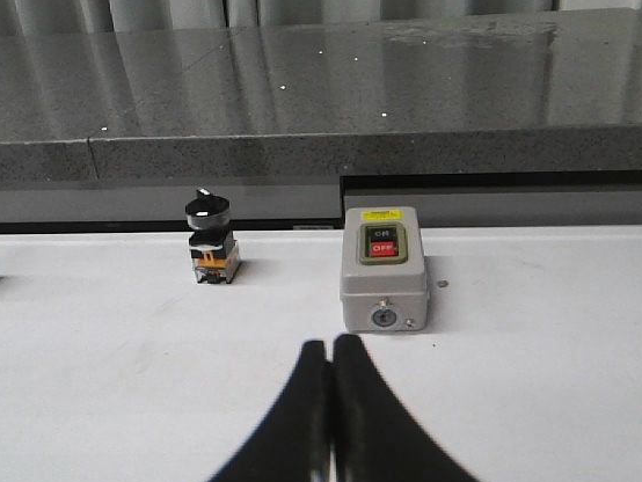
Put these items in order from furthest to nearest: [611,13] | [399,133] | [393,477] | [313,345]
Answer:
1. [611,13]
2. [399,133]
3. [313,345]
4. [393,477]

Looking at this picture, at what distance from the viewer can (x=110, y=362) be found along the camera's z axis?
39.3cm

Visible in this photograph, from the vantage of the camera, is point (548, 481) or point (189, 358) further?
point (189, 358)

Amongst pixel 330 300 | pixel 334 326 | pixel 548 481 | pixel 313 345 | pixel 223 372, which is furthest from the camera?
pixel 330 300

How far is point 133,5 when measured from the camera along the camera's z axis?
41.94 inches

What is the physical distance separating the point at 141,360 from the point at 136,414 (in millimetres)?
49

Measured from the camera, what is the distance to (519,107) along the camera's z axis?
0.515 metres

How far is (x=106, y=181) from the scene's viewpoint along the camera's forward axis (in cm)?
53.2

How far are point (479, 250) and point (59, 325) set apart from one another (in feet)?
1.109

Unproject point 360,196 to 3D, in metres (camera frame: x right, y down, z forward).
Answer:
(0.037, -0.041, 0.524)

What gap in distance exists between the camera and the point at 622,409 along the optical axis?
0.326 meters

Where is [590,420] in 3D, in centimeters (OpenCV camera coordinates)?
(15.0, 9.9, 32.1)

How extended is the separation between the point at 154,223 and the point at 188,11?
642mm

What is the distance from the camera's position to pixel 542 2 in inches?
39.45

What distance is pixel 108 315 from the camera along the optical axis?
0.440 m

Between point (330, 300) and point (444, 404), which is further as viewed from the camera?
point (330, 300)

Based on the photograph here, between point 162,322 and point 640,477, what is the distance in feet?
1.031

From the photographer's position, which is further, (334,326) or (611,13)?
(611,13)

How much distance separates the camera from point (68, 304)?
455 mm

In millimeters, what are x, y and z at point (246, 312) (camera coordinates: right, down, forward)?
(-56, 54, 433)

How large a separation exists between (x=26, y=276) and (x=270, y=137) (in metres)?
0.240

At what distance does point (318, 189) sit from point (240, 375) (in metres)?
0.208

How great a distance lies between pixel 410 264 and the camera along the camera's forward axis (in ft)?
1.257
